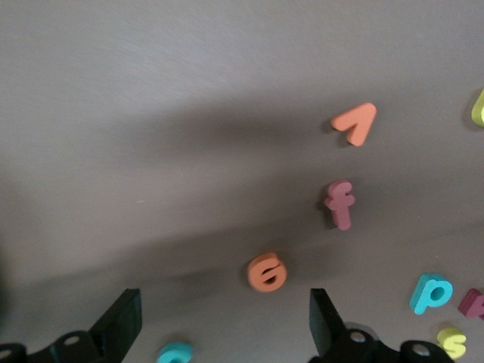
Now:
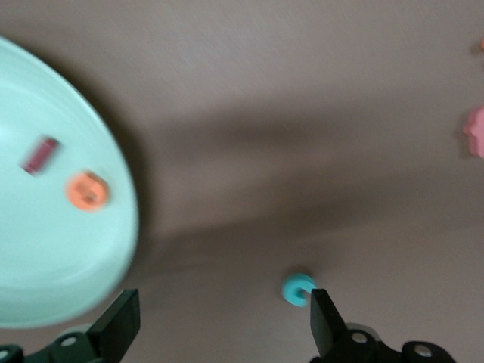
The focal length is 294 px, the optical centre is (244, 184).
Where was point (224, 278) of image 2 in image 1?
hidden
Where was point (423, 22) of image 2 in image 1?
[267, 102]
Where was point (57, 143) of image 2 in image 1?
out of view
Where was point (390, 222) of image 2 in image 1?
[260, 291]
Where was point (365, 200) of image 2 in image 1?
[231, 270]
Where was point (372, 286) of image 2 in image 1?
[250, 351]
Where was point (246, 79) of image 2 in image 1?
[89, 155]
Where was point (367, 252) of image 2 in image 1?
[240, 320]
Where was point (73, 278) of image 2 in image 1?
out of view
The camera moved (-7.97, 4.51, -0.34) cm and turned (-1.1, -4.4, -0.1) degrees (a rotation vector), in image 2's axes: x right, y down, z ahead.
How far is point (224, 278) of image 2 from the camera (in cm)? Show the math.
Match in image 1: hidden, so can't triangulate
Depth by eye ~ 22.8 cm
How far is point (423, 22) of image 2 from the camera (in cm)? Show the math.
Match in image 1: (267, 102)
Lens distortion: small
With the camera's turn undone = (267, 102) rotated by (1.1, 4.4, 0.1) degrees = (290, 95)
Disparity in x = 290 - 423 = -133 px
Pixels from centre = 290 - 244 = 46 px
Depth = (focal length * move right - pixels from centre * move ahead) / disparity = (294 * (-7.97) - 46 * (-0.34)) / (-133) = (-2343.18 - (-15.64)) / (-133) = -2327.54 / (-133) = 17.5 cm
